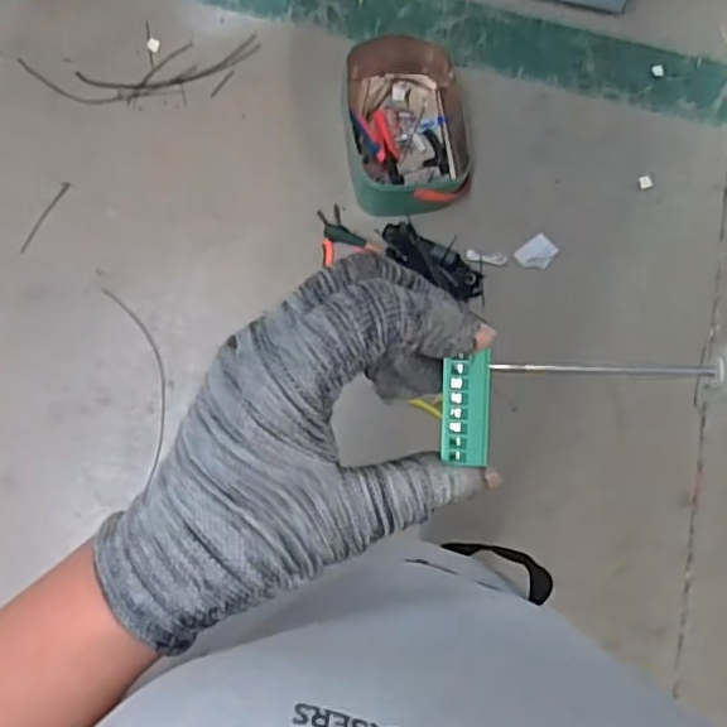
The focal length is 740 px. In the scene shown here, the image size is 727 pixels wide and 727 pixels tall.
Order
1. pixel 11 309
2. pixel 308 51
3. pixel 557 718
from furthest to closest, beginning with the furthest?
pixel 308 51 > pixel 11 309 > pixel 557 718

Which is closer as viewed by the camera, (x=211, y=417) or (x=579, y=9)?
(x=211, y=417)

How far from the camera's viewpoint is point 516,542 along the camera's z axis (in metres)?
1.368

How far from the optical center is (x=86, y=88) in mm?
1411

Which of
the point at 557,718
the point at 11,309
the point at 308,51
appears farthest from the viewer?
the point at 308,51

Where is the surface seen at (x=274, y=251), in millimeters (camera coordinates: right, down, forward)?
(-168, -211, 1397)

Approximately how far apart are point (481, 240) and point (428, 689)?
1.267 metres

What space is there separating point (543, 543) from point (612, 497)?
16.2 centimetres

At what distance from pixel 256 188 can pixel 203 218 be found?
115 mm

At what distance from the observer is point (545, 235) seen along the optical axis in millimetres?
1450

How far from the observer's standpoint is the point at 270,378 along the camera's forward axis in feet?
0.714

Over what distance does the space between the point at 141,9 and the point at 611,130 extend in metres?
0.966

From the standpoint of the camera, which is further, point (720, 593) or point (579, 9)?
point (579, 9)

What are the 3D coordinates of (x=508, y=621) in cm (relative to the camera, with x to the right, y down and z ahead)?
(5.9, 10.5, 30.0)

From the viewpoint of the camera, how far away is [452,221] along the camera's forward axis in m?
1.409

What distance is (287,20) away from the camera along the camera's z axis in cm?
149.4

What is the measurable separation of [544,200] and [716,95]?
45.2cm

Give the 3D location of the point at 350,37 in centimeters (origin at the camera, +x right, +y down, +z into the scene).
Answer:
(-2.7, -66.0, 149.8)

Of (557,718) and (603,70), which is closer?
(557,718)

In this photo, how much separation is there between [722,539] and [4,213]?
56.27 inches

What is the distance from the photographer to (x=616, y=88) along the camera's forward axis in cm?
153.4

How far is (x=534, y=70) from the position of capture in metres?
1.537

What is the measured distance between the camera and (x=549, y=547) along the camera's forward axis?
1.372 meters
